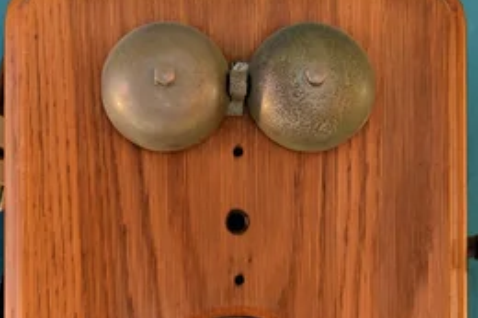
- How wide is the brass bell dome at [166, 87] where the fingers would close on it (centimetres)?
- 5.5 cm
